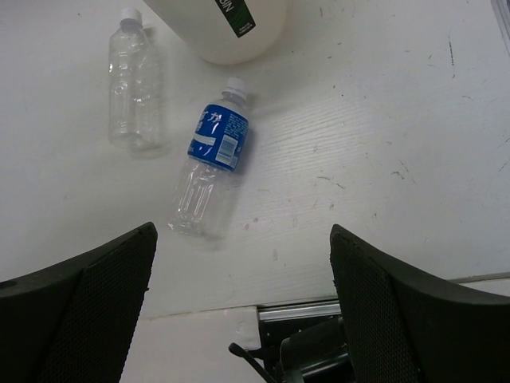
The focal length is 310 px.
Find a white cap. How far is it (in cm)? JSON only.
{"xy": [236, 87], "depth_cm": 39.5}
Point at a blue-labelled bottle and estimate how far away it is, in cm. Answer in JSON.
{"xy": [202, 207], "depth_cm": 43.4}
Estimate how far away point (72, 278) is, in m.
0.083
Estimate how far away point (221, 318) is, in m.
0.409
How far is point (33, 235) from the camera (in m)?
0.519
